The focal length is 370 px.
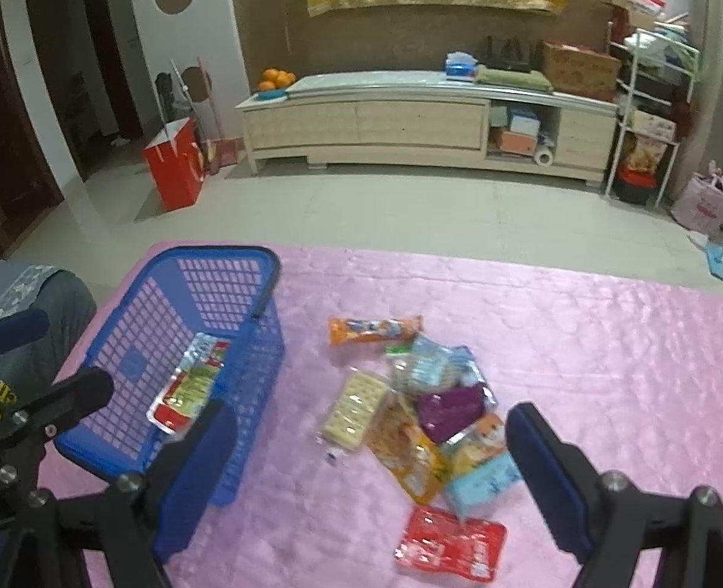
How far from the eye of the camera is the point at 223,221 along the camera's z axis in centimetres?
150.6

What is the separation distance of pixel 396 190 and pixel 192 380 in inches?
50.46

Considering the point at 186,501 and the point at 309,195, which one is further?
the point at 309,195

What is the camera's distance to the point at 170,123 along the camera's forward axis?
1643 millimetres

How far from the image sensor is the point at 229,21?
1481 mm

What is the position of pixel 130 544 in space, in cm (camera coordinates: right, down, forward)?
(-4.6, 4.8, 4.9)

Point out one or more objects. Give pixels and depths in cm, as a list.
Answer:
- cracker pack (355,413): 35.8 cm
- basket (140,440): 34.8 cm
- purple packet (454,407): 32.5 cm
- red packet (451,549): 25.8 cm
- light blue pack (481,482): 27.5 cm
- yellow-orange bag (409,452): 30.7 cm

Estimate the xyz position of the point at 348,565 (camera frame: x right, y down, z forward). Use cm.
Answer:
(-1.3, 23.7, 26.0)

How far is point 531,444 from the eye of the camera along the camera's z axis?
87 millimetres

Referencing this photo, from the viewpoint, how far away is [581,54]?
1083mm

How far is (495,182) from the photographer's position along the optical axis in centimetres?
150.4

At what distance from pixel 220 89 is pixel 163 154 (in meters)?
0.655

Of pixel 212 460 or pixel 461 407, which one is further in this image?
pixel 461 407

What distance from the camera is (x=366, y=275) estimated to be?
0.518 m

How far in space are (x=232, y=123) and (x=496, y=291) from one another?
79.78 inches

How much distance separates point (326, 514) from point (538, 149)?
1609 millimetres

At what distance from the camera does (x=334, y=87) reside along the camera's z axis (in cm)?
141.0
